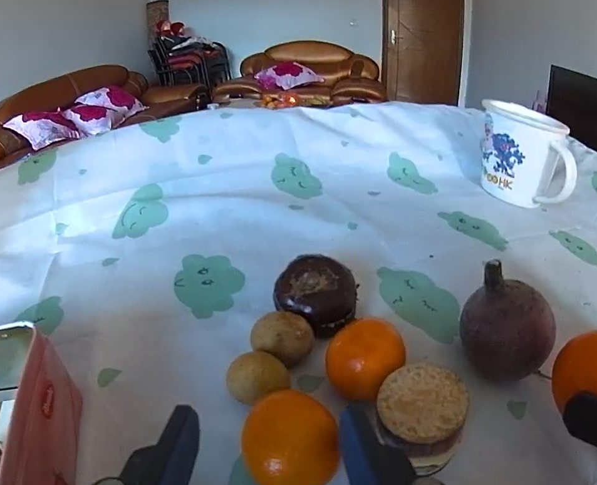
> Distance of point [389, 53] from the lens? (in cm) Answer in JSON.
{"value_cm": 373.7}
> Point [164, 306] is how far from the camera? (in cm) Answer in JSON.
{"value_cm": 21.0}
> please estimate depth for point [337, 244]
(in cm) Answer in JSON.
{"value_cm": 26.9}
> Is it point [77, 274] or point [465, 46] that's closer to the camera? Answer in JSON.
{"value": "point [77, 274]"}
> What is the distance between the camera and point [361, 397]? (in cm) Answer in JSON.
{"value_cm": 14.6}
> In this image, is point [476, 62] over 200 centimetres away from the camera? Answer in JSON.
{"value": true}
